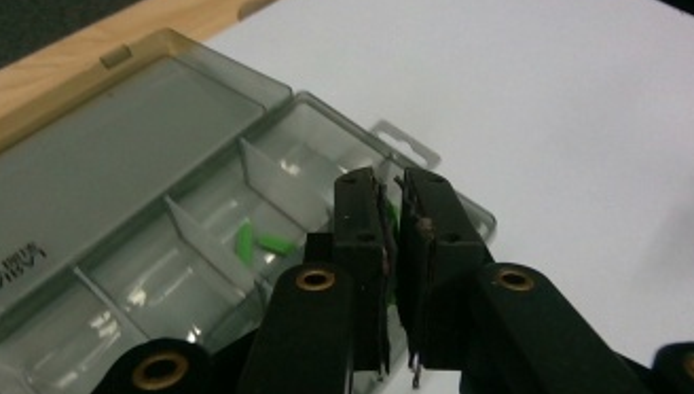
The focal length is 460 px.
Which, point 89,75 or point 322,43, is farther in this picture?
point 322,43

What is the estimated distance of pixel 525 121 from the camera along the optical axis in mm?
319

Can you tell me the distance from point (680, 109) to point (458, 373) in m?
0.27

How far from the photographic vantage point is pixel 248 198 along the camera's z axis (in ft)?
0.87

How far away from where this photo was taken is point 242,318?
0.667ft

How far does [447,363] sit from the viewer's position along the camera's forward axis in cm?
8.3

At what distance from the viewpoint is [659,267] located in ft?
0.87

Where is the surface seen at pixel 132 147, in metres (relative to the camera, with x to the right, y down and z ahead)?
(-0.129, -0.030, 0.274)

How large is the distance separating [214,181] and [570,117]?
9.72 inches

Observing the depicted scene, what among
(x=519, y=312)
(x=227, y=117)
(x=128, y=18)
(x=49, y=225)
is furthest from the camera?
(x=128, y=18)

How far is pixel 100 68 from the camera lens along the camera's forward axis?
0.31m

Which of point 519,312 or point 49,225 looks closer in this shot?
point 519,312

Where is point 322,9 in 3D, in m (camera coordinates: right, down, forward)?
(-0.020, -0.150, 0.366)

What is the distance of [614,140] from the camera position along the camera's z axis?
31.6 centimetres

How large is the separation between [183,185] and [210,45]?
0.15 meters

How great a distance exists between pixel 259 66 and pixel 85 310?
7.52 inches

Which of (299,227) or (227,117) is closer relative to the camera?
(299,227)

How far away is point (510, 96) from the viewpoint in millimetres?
331

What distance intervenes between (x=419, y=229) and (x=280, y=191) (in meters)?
0.17

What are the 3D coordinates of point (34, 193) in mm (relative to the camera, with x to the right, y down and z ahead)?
(-172, -2, 250)

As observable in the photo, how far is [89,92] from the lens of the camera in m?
0.30

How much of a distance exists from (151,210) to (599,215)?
25.6 cm

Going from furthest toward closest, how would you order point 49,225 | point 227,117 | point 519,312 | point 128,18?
point 128,18, point 227,117, point 49,225, point 519,312
